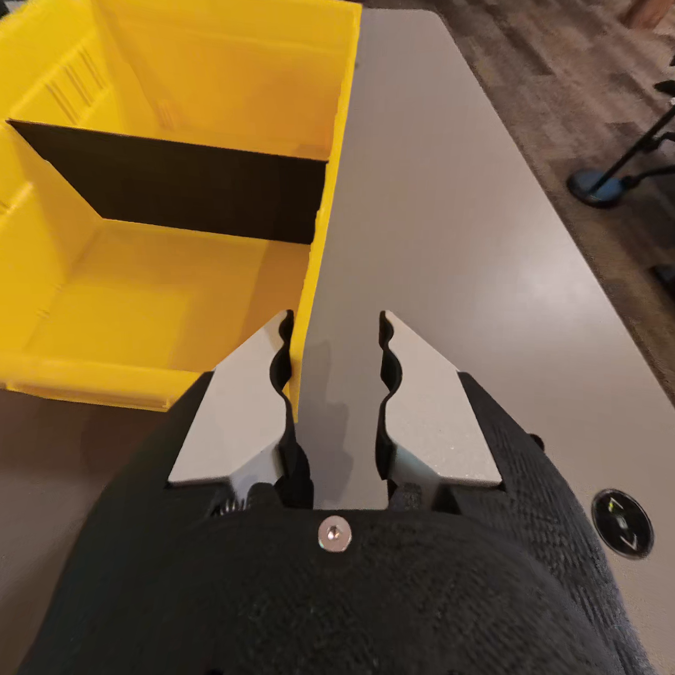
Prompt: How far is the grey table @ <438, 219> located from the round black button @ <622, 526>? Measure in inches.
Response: 10 inches

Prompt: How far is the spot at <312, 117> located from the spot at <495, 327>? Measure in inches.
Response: 10 inches

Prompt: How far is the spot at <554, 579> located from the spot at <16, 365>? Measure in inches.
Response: 8 inches

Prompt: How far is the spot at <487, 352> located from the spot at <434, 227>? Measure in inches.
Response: 5 inches

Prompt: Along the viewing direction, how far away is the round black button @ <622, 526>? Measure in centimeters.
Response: 17 centimeters

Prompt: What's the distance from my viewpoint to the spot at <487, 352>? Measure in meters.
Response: 0.21 meters

